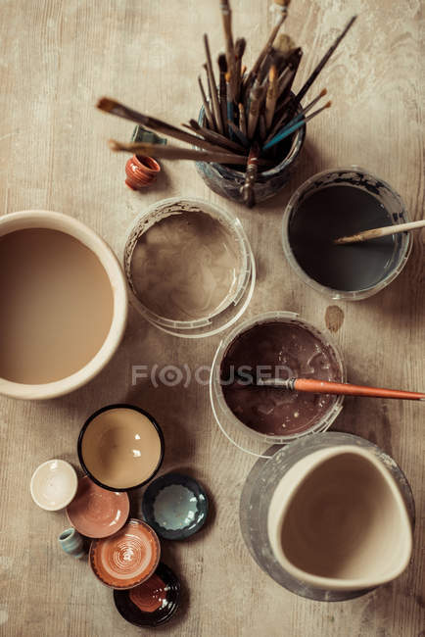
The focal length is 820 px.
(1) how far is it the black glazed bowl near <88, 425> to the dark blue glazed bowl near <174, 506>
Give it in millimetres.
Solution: ~119 mm.
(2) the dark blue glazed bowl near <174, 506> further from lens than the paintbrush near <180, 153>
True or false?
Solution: True.
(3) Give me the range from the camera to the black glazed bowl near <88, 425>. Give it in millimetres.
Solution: ~807 mm.
